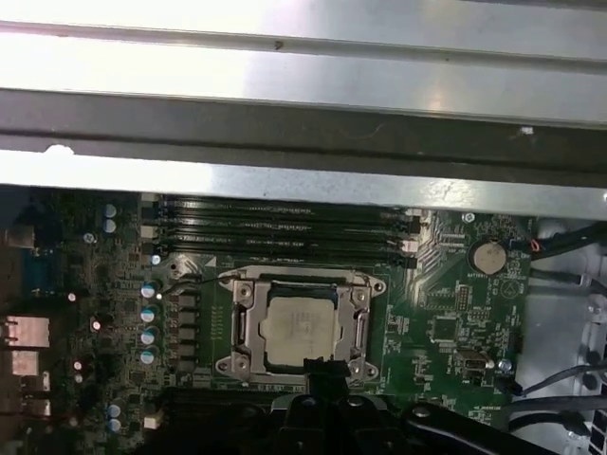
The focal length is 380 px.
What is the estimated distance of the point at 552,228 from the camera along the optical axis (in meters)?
0.251

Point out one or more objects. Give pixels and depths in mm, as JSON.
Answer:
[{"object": "cpu", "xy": [299, 327], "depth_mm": 230}]

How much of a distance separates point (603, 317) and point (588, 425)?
0.254ft

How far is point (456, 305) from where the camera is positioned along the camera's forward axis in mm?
240

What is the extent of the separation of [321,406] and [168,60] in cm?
23.0

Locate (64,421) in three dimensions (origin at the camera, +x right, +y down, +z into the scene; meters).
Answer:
(-0.151, 0.120, 0.235)

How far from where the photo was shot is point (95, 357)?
0.235 m

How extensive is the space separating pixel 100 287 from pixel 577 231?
31.0 centimetres

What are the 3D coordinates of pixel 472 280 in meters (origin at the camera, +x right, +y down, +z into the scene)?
(0.108, 0.031, 0.239)

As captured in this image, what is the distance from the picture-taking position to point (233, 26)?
24.2 centimetres

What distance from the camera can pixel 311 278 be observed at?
23.2 centimetres

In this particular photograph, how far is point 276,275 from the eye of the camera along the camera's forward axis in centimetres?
23.2

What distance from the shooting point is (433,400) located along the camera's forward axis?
0.247m

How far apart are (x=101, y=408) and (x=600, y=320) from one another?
340 mm

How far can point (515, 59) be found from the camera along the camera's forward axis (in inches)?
9.80

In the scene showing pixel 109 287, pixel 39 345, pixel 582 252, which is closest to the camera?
pixel 39 345

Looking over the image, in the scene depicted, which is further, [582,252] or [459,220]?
[582,252]

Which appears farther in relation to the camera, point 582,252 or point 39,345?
point 582,252
